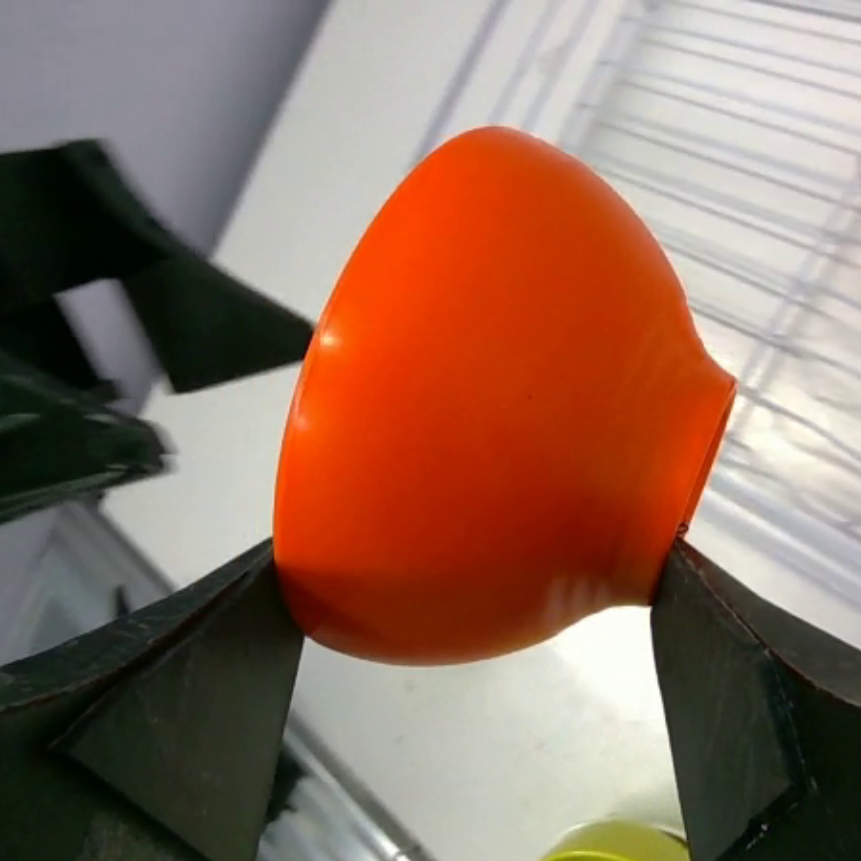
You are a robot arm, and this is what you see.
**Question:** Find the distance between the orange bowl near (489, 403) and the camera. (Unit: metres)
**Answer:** 0.113 metres

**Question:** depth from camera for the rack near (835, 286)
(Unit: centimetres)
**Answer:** 43.1 centimetres

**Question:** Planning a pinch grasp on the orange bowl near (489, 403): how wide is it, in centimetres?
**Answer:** 7.1 centimetres

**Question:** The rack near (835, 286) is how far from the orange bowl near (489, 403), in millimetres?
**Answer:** 382 millimetres

